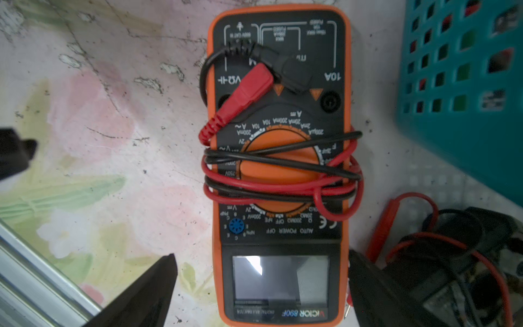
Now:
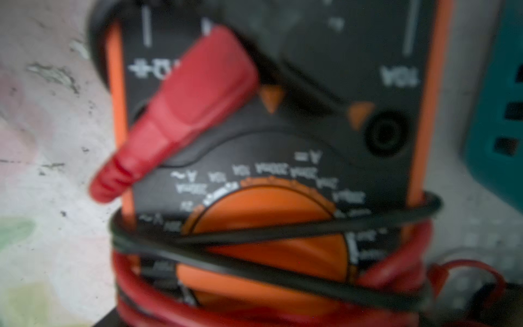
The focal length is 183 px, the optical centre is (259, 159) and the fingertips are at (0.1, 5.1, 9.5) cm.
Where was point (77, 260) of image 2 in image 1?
[150, 205]
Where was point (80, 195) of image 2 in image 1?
[157, 158]
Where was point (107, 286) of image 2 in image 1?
[168, 224]
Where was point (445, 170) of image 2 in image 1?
[387, 133]
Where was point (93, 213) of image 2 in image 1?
[163, 170]
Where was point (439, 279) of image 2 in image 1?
[393, 207]
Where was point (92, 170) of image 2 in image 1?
[166, 141]
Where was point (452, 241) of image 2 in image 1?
[400, 181]
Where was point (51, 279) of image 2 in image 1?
[131, 220]
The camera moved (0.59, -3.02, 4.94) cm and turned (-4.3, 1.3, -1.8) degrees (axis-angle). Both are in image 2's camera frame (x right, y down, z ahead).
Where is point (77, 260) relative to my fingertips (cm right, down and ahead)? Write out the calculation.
Same point in image 1: (150, 205)
Lens distortion: small
Without the rotation = (150, 205) rotated by (4.3, -1.3, 1.8) degrees = (145, 188)
Shift in y = 188 - 260 = -72 px
Pixels from centre = 188 - 159 = 29 px
Depth = (focal length · move down - pixels from centre · move ahead) / shift = (183 · (-3.02) - 29 · 4.94) / (-72) = (-552.66 - 143.26) / (-72) = -695.92 / (-72) = 9.7 cm
Right of the camera ≈ -9.6 cm
Down from the camera ≈ 5.0 cm
From the fingertips = (right, down, depth) - fingertips = (-9.6, 5.0, 9.7) - (0.1, 5.1, 9.5) = (-9.7, -0.1, 0.2) cm
Between the fingers? no
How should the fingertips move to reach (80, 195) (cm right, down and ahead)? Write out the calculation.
Same point in image 1: (157, 158)
Lens distortion: small
Without the rotation = (157, 158) rotated by (4.3, -1.3, 1.8) degrees = (151, 141)
Shift in x = 151 - 80 = 71 px
Pixels from centre = 151 - 259 = -108 px
Depth = (focal length · move right - pixels from centre · move ahead) / shift = (183 · 0.59 - (-108) · 4.94) / 71 = (107.97 - (-533.52)) / 71 = 641.49 / 71 = 9.0 cm
Right of the camera = (x - centre x) · depth / focal length = (80 - 259) · 9.0 / 183 = -8.8 cm
Down from the camera = (y - centre y) · depth / focal length = (195 - 159) · 9.0 / 183 = 1.8 cm
From the fingertips = (right, down, depth) - fingertips = (-8.8, 1.8, 9.0) - (0.1, 5.1, 9.5) = (-8.9, -3.3, -0.5) cm
Between the fingers? no
